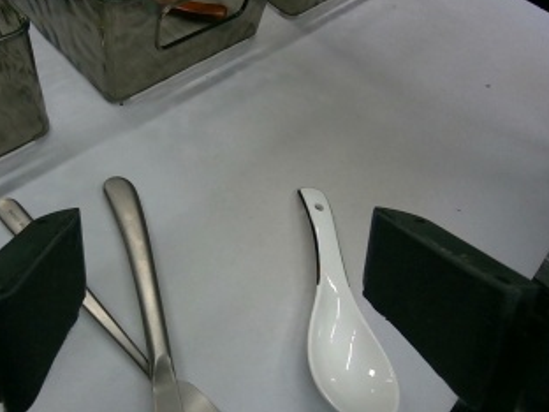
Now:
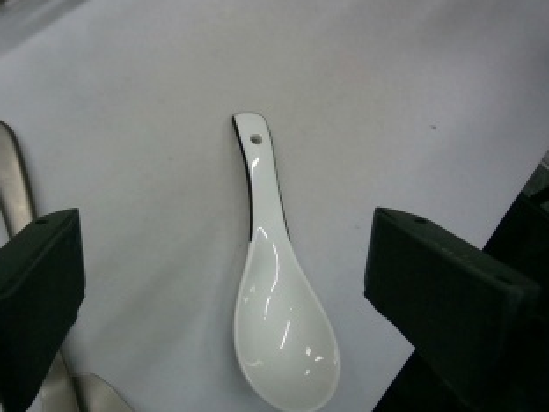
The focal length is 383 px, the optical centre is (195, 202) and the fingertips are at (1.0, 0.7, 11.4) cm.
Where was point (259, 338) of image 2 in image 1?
[329, 359]
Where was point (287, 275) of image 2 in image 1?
[347, 313]
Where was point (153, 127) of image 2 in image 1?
[237, 193]
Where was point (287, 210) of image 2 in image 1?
[347, 263]
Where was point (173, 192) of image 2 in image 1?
[253, 243]
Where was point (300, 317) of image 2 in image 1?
[360, 346]
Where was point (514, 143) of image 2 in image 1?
[526, 232]
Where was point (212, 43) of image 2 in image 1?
[280, 135]
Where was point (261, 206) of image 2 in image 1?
[325, 257]
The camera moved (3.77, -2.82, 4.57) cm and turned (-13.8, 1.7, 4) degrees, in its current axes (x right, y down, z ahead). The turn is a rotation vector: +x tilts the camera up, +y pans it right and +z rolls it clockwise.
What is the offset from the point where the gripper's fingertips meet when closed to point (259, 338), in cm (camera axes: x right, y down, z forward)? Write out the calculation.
Match in image 1: (329, 359)
Lens distortion: small
With the camera's turn undone = (329, 359) rotated by (13.8, -1.7, -4) degrees = (315, 250)
Shift in y = 250 − 338 = -88 px
Pixels from centre = 250 − 202 = 48 px
Depth = (focal length × move down − pixels from centre × move ahead) / shift = (383 × (-2.82) − 48 × 4.57) / (-88) = (-1080.06 − 219.36) / (-88) = -1299.42 / (-88) = 14.8 cm
Right of the camera = (x − centre x) × depth / focal length = (259 − 195) × 14.8 / 383 = 2.5 cm
Down from the camera = (y − centre y) × depth / focal length = (338 − 202) × 14.8 / 383 = 5.3 cm
Offset = (right, down, depth) − fingertips = (2.5, 5.3, 14.8) − (1.0, 0.7, 11.4) = (1.5, 4.6, 3.4) cm
If I closed now, would that point be between the fingertips? no
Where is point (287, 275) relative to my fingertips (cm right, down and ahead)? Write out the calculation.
Match in image 1: (347, 313)
Lens distortion: small
With the camera's turn undone = (347, 313) rotated by (13.8, -1.7, -4) degrees = (333, 207)
Shift in y = 207 − 275 = -68 px
Pixels from centre = 207 − 202 = 5 px
Depth = (focal length × move down − pixels from centre × move ahead) / shift = (383 × (-2.82) − 5 × 4.57) / (-68) = (-1080.06 − 22.85) / (-68) = -1102.91 / (-68) = 16.2 cm
Right of the camera = (x − centre x) × depth / focal length = (287 − 195) × 16.2 / 383 = 3.9 cm
Down from the camera = (y − centre y) × depth / focal length = (275 − 202) × 16.2 / 383 = 3.1 cm
Offset = (right, down, depth) − fingertips = (3.9, 3.1, 16.2) − (1.0, 0.7, 11.4) = (2.9, 2.4, 4.8) cm
If I closed now, would that point be between the fingertips? no
